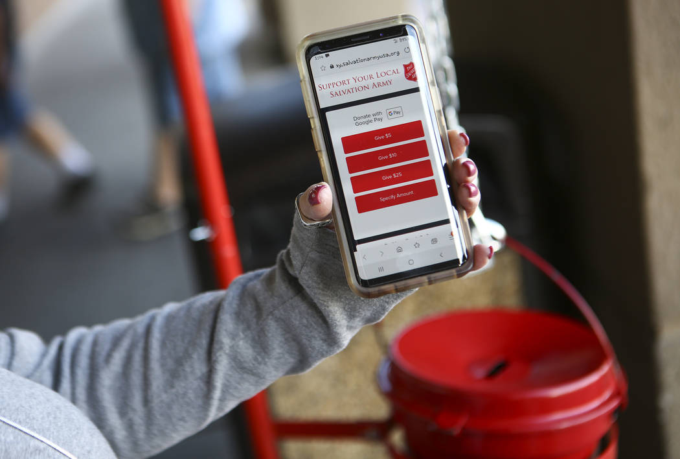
Give your best guess for how wide the smartphone at (x=385, y=156) is. I need it in millimeters. Reply in plain English.
Answer: 75 mm wide.
Give your best guess for how wide the clear phone case at (x=327, y=159) is. I need it in millimeters. Reply in plain English.
Answer: roughly 75 mm
How far does the smartphone at (x=385, y=156) lie from the point of view of this shot in millimeters? Reply in plain English.
Answer: It's roughly 606 mm from the lens.
I need the length of the clear phone case at (x=327, y=159). I need it in millimeters. Reply in plain English.
Answer: It comes to about 155 mm.
